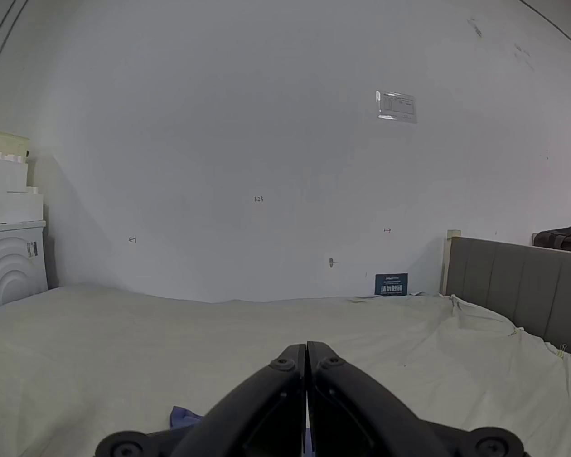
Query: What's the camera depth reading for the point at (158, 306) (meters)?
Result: 0.982 m
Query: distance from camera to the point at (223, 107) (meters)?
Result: 1.129 m
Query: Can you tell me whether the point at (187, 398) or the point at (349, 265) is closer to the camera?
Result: The point at (187, 398)
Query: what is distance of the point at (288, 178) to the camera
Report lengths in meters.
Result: 1.154 m
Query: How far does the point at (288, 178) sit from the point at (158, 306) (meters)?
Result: 0.799 m
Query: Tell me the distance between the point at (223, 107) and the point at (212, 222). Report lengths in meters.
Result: 0.546 m
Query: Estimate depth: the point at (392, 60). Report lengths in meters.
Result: 1.128 m
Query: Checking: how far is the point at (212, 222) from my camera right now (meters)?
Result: 1.156 m
